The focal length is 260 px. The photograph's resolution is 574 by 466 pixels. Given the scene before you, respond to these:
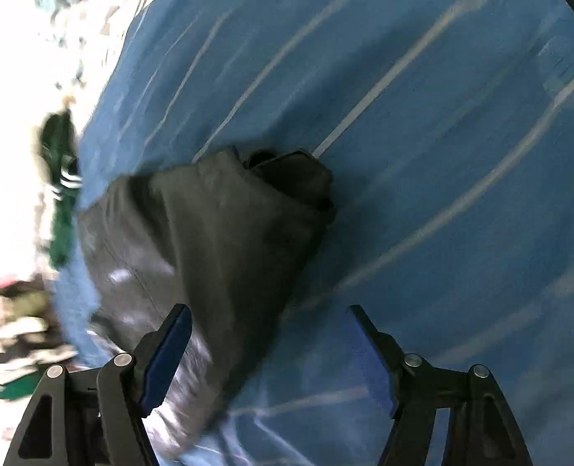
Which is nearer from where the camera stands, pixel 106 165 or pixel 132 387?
pixel 132 387

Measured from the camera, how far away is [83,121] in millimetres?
274

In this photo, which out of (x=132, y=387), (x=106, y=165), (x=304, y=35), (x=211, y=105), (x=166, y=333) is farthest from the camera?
(x=106, y=165)

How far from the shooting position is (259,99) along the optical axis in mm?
132

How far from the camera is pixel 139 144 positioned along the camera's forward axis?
0.195 m

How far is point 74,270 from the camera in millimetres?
382

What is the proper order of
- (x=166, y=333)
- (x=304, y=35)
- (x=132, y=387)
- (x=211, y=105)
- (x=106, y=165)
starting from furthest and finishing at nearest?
1. (x=106, y=165)
2. (x=211, y=105)
3. (x=304, y=35)
4. (x=166, y=333)
5. (x=132, y=387)

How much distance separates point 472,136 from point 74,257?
0.573m

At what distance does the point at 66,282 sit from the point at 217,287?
590mm

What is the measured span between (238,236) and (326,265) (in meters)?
0.049

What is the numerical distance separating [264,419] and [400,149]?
0.674ft

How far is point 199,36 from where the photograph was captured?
0.146 metres

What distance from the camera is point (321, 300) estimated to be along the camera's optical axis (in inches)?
5.41

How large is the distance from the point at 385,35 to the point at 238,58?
0.299 feet

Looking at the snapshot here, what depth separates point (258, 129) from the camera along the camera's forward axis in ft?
0.446

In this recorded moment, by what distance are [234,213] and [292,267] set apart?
0.040 metres

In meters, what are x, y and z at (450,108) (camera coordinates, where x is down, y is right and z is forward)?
(-0.055, 0.074, 0.087)

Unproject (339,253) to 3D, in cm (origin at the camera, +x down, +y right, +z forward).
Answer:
(1.0, 2.7, 12.9)

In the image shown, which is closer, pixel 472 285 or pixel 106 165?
pixel 472 285

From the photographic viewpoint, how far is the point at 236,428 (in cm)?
17.7

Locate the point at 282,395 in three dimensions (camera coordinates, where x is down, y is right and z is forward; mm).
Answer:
(113, -1, 154)

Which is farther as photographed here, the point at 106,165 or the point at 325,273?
the point at 106,165

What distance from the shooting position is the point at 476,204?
0.293 ft
